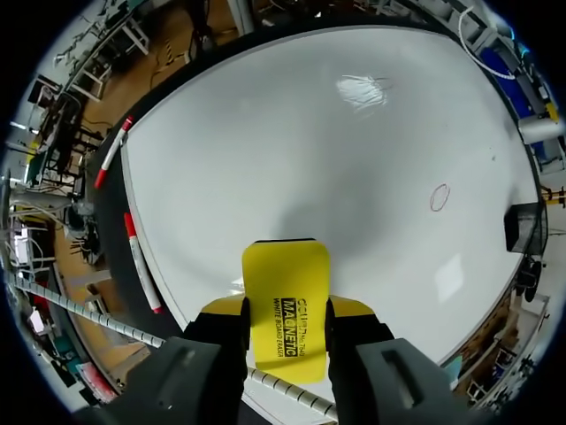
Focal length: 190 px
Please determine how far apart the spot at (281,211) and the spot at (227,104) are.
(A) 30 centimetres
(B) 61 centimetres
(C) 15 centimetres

(C)

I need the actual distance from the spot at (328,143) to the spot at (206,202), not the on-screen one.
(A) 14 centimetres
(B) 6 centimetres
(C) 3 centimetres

(A)

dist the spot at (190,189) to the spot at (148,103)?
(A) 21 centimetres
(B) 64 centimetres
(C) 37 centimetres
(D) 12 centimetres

(A)

